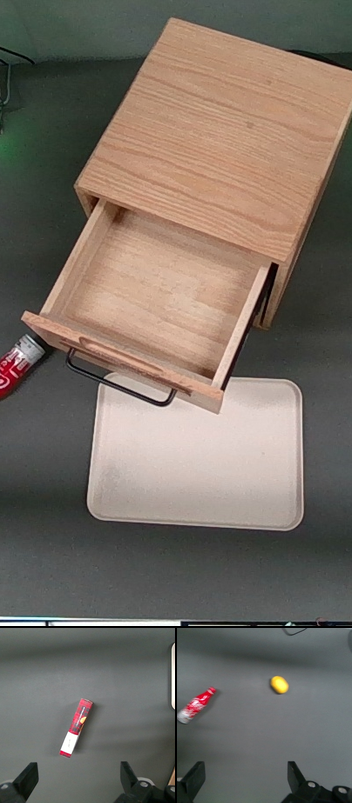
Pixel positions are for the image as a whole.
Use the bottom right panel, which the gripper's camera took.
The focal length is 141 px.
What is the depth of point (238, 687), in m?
0.613
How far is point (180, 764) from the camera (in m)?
0.626
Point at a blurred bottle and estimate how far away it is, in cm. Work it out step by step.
Pixel: (195, 705)
Opposite edges: (179, 721), (214, 688)
Apparent size = √((214 - 179)² + (721 - 688)²) = 48 px
Real size ≈ 20.1 cm
Distance = focal length × real size / apparent size = 141 × 20.1 / 48 = 59.0 cm
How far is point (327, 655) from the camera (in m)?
0.629
